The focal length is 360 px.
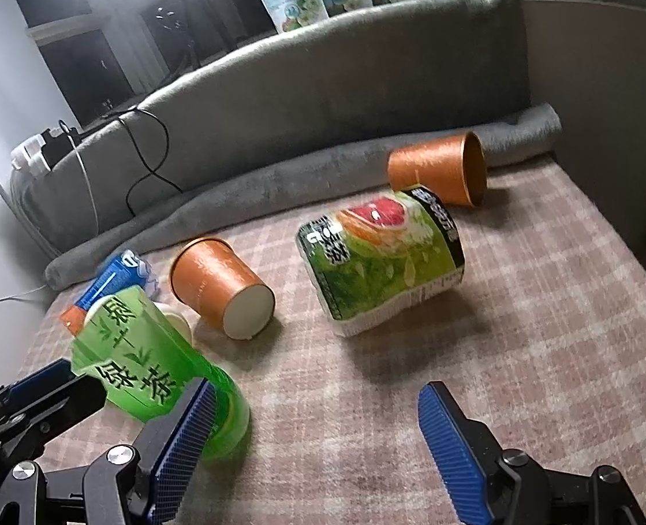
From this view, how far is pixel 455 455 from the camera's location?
0.079 m

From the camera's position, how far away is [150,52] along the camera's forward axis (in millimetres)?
965

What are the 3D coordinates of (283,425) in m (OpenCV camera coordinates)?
(-0.026, 0.107, 0.217)

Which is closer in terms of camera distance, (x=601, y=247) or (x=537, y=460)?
(x=537, y=460)

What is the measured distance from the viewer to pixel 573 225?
257mm

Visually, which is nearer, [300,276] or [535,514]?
[535,514]

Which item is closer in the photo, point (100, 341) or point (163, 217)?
point (100, 341)

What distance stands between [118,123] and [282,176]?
251 millimetres

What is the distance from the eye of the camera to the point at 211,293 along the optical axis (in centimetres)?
26.9

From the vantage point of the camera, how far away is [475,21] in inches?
11.87

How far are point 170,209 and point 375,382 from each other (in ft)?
1.258

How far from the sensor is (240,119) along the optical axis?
40.5cm

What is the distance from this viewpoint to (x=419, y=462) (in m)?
0.170

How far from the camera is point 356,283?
0.208 metres

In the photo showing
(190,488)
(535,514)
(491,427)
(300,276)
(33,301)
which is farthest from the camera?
(33,301)

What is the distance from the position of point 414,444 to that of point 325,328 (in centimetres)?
11.9

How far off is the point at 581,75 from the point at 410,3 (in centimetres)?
23.3

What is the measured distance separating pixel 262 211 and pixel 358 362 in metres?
0.258

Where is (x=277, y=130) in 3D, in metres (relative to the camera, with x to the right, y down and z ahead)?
(-0.055, -0.163, 0.413)

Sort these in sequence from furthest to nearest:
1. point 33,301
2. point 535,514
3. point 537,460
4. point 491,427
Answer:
point 33,301 > point 491,427 > point 537,460 > point 535,514

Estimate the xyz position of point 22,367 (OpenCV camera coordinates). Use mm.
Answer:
(-485, 156, 401)

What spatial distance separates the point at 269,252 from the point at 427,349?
0.211m

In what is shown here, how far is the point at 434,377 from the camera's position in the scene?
8.18 inches
